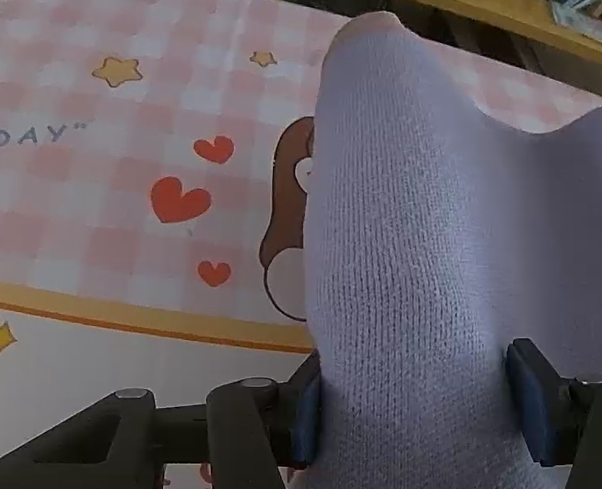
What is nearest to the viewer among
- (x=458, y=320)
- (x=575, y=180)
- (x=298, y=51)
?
(x=458, y=320)

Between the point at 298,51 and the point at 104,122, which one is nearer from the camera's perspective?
the point at 104,122

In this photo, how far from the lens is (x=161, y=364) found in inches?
9.90

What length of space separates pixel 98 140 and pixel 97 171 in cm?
2.6

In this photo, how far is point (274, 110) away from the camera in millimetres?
383

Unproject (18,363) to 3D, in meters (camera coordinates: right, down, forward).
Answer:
(-0.130, 0.053, 0.234)

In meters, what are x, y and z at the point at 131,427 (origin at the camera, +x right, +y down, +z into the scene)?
(-0.029, 0.029, 0.088)

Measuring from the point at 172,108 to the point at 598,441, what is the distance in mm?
337

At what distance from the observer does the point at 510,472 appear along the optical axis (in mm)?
112

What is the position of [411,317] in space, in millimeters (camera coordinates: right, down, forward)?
(25, 17, 128)

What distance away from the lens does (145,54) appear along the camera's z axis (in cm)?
39.1

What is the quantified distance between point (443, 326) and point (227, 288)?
0.564 feet

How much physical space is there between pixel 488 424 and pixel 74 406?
0.182m

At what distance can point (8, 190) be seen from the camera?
29.2cm

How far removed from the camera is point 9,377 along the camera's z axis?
0.752ft

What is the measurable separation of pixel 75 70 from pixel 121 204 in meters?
0.130

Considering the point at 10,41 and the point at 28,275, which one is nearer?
the point at 28,275

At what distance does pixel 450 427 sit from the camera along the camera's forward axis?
4.51 inches

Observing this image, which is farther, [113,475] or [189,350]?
[189,350]

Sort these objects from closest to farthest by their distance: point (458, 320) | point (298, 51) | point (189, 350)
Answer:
point (458, 320), point (189, 350), point (298, 51)

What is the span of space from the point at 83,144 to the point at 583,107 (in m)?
0.442

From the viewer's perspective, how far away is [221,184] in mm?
329

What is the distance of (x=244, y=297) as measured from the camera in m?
0.283
